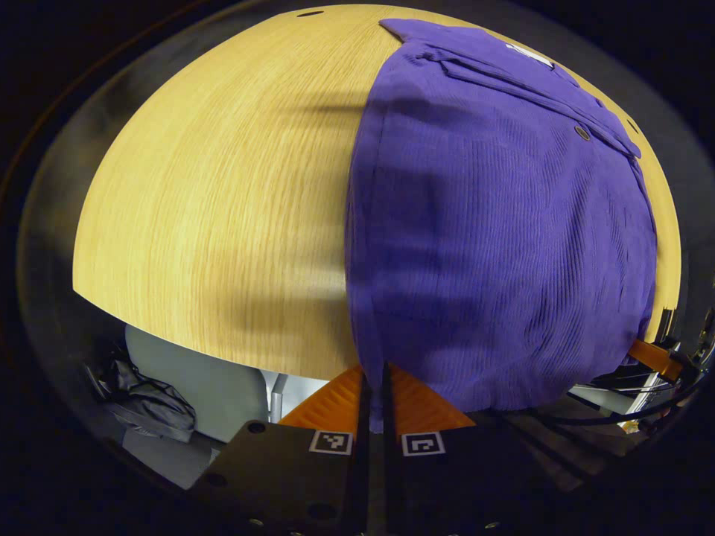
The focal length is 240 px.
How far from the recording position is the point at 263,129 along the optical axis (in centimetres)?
13.3

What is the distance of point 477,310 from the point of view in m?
0.12

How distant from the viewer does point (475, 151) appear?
12.7 cm

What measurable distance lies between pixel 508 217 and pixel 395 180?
0.08 metres

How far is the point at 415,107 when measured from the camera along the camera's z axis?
0.432 feet

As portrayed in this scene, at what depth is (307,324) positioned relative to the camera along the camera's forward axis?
12.9 cm

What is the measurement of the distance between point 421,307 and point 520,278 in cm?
7.0

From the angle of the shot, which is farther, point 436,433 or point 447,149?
point 447,149

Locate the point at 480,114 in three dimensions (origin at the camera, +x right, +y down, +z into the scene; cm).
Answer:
(9.1, -13.7, 12.9)

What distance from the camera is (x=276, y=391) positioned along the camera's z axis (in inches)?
14.27

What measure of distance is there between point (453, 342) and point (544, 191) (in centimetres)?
13.9

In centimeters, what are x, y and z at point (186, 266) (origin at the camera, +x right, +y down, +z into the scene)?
(-11.6, -0.2, 13.0)

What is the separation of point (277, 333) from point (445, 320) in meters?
0.10

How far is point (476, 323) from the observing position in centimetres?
12.5

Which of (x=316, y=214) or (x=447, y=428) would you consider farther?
(x=316, y=214)

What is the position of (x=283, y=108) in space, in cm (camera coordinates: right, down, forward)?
(-5.8, -13.5, 13.3)

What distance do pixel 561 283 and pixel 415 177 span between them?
0.13 metres

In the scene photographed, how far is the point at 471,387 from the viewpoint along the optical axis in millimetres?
122

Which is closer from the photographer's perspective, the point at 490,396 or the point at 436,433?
the point at 436,433

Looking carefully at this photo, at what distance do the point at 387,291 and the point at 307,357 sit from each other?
0.211 ft

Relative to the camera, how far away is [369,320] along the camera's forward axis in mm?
129
